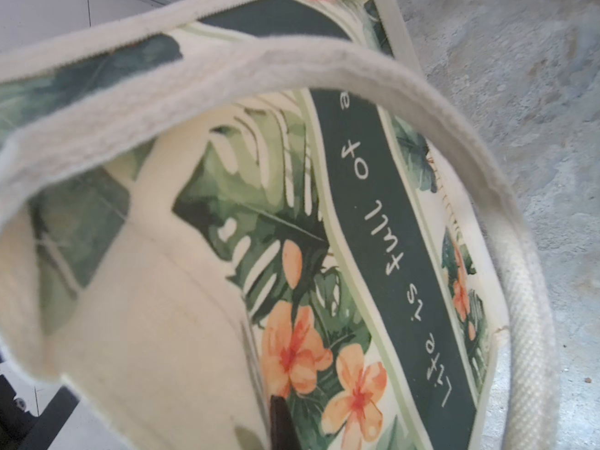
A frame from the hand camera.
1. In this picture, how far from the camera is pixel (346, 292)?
Approx. 0.151 m
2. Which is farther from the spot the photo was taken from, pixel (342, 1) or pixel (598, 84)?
Pixel (598, 84)
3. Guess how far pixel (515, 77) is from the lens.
Approx. 0.278 m
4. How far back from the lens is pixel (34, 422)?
Approx. 0.126 m
